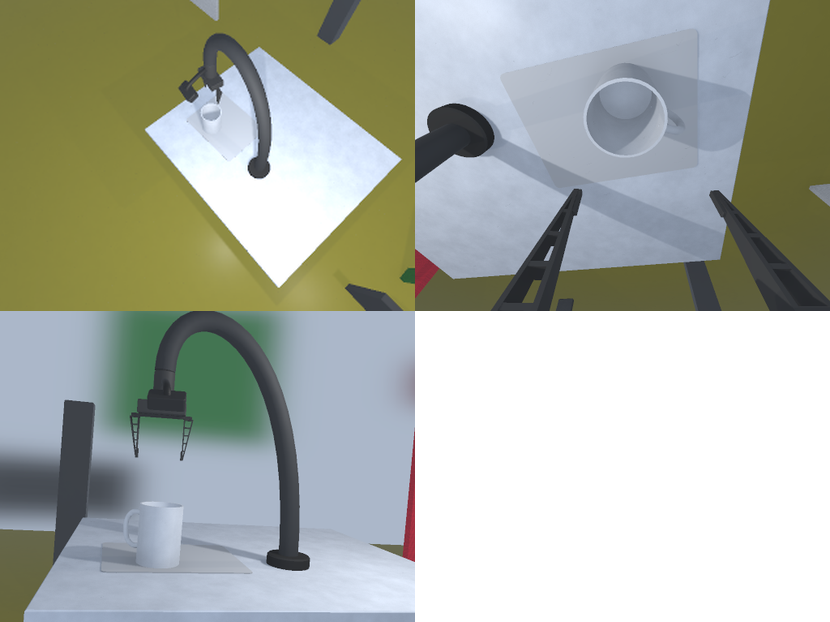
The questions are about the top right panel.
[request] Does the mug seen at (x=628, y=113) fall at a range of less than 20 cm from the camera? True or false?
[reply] false
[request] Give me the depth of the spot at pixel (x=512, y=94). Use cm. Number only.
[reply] 28.9
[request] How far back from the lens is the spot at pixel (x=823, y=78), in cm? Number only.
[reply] 108.3
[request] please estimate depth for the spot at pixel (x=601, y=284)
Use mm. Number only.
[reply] 2417
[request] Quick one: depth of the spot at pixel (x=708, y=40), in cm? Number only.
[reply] 25.0
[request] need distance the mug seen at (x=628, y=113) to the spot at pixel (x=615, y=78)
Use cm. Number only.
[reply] 13.0
